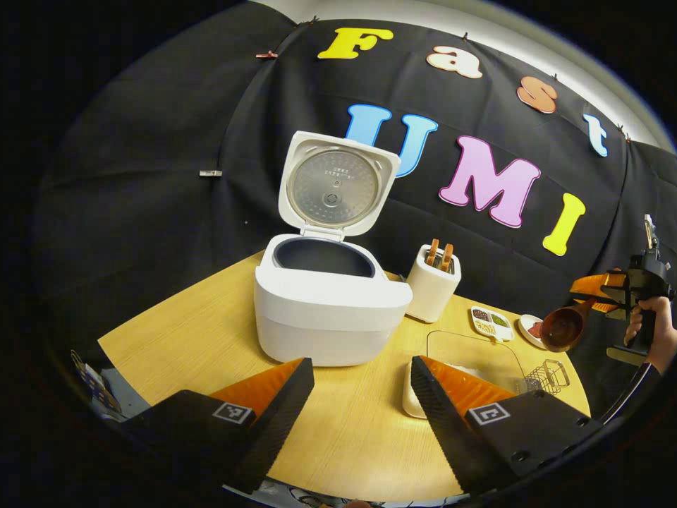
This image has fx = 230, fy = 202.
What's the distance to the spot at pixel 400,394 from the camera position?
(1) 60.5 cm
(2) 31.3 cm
2

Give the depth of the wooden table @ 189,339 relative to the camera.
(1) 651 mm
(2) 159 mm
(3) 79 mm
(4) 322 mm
4

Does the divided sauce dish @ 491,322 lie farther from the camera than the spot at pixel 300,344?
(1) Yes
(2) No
1

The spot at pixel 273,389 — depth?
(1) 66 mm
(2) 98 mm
2

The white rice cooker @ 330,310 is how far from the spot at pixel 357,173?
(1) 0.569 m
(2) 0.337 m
2

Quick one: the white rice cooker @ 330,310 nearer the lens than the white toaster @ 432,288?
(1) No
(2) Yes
2

